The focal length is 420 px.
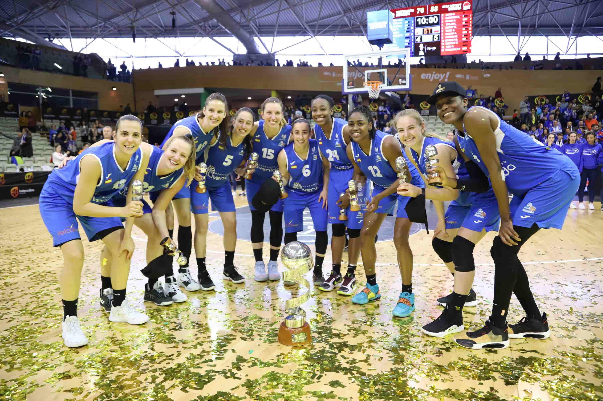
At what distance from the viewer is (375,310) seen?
3.62 meters

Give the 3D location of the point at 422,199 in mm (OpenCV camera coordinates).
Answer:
(906, -7, 3137)

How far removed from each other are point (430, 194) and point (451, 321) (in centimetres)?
94

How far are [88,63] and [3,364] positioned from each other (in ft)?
78.1

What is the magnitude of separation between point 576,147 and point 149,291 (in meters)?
9.49

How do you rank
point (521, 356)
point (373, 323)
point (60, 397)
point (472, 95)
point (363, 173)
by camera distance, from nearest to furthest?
1. point (60, 397)
2. point (521, 356)
3. point (373, 323)
4. point (363, 173)
5. point (472, 95)

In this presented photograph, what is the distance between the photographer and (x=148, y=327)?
3.31 meters

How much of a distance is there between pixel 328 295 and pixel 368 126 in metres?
1.64

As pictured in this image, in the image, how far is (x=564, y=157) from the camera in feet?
9.32

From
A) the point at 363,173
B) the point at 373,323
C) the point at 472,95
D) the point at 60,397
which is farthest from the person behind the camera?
the point at 472,95

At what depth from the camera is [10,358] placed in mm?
2775

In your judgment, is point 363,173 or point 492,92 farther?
point 492,92

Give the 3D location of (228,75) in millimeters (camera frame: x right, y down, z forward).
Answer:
(-3947, -6810, 22781)

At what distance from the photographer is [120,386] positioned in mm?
2402

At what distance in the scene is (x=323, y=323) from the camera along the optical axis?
10.9 feet

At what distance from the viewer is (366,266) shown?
3.84 meters

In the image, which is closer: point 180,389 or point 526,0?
point 180,389

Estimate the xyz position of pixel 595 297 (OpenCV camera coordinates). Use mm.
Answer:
(2701, 892, 3854)

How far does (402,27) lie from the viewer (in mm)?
17938

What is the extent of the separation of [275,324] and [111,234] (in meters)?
1.46

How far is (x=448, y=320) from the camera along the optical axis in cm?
309

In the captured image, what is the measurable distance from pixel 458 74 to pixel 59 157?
739 inches

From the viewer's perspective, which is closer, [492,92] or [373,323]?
[373,323]
